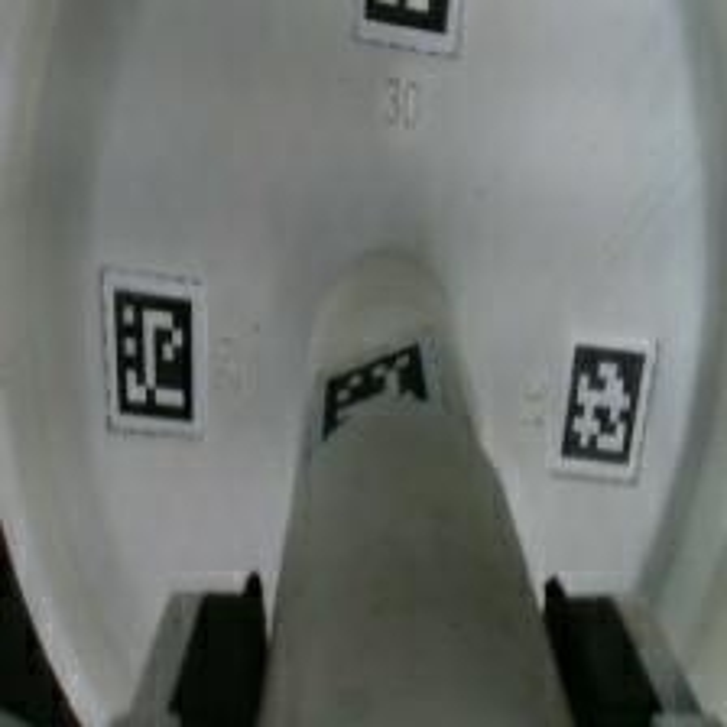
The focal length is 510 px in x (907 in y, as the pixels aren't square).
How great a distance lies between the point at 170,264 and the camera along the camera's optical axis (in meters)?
0.14

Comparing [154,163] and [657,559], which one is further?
[657,559]

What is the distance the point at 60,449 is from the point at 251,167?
0.07 m

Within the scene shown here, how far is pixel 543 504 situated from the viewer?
5.97 inches

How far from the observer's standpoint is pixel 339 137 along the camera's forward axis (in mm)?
129

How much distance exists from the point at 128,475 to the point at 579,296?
12.9 centimetres

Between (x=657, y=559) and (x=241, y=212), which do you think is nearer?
(x=241, y=212)

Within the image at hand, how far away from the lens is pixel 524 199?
0.13 m

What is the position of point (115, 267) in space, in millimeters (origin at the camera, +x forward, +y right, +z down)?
(134, -66, -13)

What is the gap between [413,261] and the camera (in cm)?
13.6

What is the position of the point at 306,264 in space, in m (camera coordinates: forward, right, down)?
(0.135, -0.016, -0.014)

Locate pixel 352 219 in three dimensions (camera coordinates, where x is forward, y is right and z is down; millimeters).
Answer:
(133, -4, -20)

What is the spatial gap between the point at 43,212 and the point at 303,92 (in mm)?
67

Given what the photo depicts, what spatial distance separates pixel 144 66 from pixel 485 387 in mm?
100

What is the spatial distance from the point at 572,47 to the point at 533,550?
8.1cm

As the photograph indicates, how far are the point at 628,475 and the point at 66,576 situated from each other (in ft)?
0.53

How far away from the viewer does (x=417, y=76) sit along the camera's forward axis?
127 millimetres

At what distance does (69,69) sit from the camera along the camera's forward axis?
0.12m

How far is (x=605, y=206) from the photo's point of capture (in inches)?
5.28

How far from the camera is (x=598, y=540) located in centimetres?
15.4
